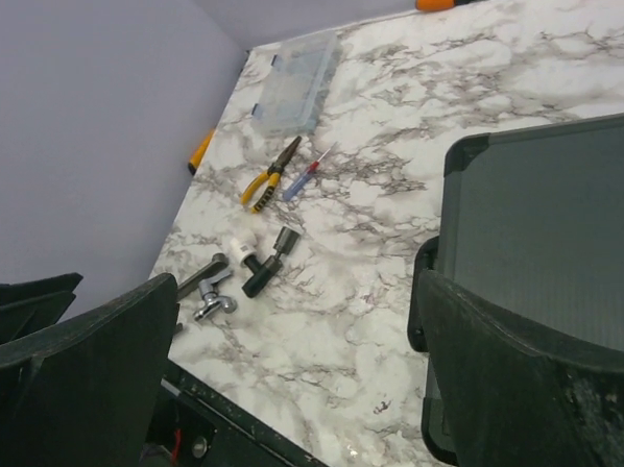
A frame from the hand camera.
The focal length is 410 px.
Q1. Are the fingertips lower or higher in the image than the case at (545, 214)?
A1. In the image, the fingertips appear lower than the case at (545, 214).

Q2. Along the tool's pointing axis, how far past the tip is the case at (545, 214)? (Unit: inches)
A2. 6 inches.

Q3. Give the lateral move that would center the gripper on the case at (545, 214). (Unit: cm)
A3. Maybe 21 centimeters right.

